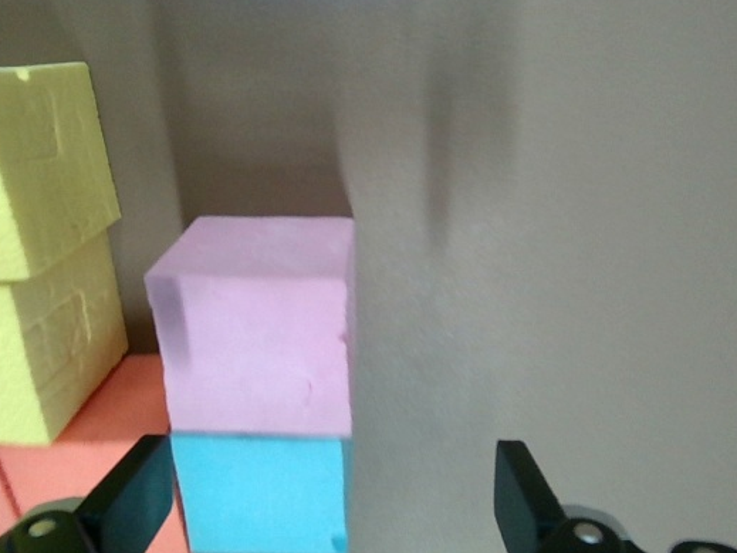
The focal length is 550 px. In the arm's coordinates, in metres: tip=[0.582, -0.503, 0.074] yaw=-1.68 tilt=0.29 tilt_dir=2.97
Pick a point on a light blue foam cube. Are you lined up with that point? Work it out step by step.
Light blue foam cube: pixel (263, 494)
Going straight down, the gripper lands at: (338, 431)
Error right in the picture ≈ -0.027 m
Error up in the picture ≈ -0.028 m
Picture right, in the arm's axes = (cos(yaw), sin(yaw)) = (cos(-1.68), sin(-1.68)) = (-0.109, -0.994)
Picture up, in the arm's axes = (-sin(yaw), cos(yaw)) = (0.994, -0.109)
Move = error right × picture right + error up × picture up = -0.027 × (-0.109, -0.994) + (-0.028) × (0.994, -0.109) = (-0.025, 0.030) m
New position = tip + move = (0.582, -0.503) + (-0.025, 0.030) = (0.557, -0.473) m
Length of the move = √((-0.025)² + 0.030²) = 0.039 m
Lined up (within 0.02 m)? 0.039 ≥ 0.02, so no
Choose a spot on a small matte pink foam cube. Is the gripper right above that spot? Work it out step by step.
Small matte pink foam cube: pixel (260, 334)
Going straight down, the gripper lands at: (338, 431)
Error right in the picture ≈ -0.022 m
Error up in the picture ≈ 0.037 m
Picture right, in the arm's axes = (cos(yaw), sin(yaw)) = (cos(-1.68), sin(-1.68)) = (-0.109, -0.994)
Picture up, in the arm's axes = (-sin(yaw), cos(yaw)) = (0.994, -0.109)
Move = error right × picture right + error up × picture up = -0.022 × (-0.109, -0.994) + 0.037 × (0.994, -0.109) = (0.039, 0.018) m
New position = tip + move = (0.582, -0.503) + (0.039, 0.018) = (0.621, -0.485) m
Length of the move = √(0.039² + 0.018²) = 0.043 m
Lined up (within 0.02 m)? 0.043 ≥ 0.02, so no
